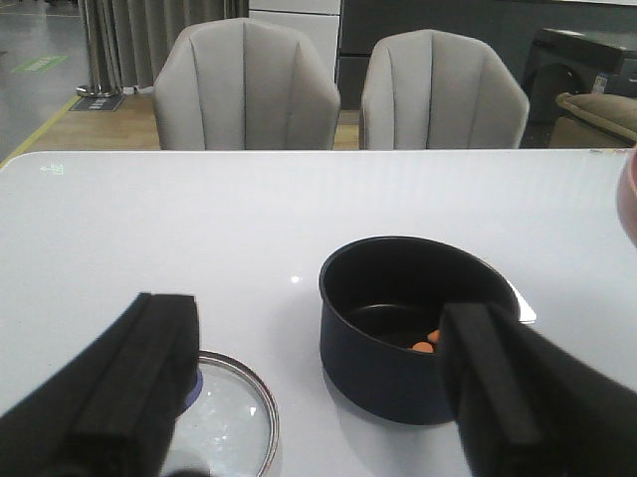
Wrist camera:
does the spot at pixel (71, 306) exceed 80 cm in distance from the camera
no

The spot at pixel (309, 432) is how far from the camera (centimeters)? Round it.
39 cm

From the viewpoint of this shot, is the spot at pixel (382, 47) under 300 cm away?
yes

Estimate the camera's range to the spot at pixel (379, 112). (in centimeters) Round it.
131 cm

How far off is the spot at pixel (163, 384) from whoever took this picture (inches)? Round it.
4 in

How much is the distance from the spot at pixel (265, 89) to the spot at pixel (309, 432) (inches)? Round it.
43 in

